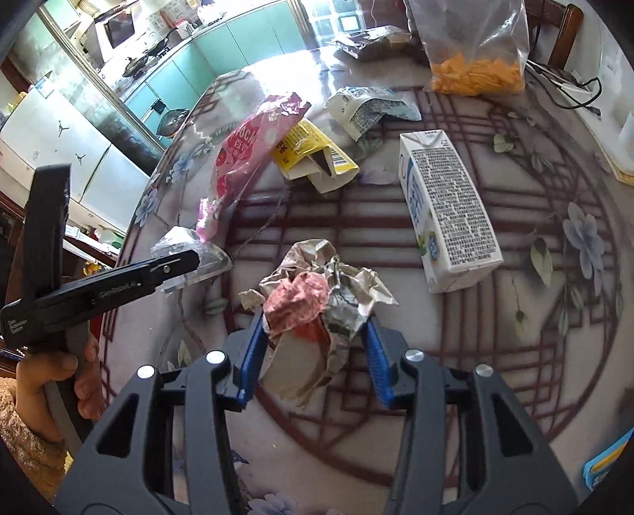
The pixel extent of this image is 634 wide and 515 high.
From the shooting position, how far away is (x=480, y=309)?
14.5 cm

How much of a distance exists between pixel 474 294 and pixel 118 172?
6.260 ft

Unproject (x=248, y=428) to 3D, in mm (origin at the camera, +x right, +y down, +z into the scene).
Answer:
(-55, 148, 155)

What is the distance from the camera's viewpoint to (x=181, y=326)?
0.690ft

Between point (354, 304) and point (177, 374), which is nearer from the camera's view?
point (177, 374)

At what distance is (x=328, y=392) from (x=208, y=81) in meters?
2.876

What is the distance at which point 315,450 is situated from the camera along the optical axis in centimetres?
13.6

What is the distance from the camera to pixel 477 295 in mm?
150

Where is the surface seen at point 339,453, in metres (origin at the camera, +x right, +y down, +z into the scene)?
(0.017, 0.151, 0.131)

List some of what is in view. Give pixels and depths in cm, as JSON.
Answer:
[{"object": "yellow flattened box", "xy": [313, 155], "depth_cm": 19.0}, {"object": "torn white wrapper", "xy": [365, 107], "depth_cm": 22.1}, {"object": "white milk carton", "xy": [448, 209], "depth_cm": 12.8}, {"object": "crumpled paper wad", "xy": [317, 300], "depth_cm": 10.4}]

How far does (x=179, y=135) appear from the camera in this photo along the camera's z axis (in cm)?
37.8

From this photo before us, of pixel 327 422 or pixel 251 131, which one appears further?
pixel 251 131

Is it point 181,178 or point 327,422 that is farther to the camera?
point 181,178

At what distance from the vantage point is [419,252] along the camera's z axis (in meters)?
0.177

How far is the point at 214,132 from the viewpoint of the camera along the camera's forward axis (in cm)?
33.4

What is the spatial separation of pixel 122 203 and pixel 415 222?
1.834m

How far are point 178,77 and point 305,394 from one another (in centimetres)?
256.9

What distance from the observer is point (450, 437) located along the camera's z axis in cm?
11.4
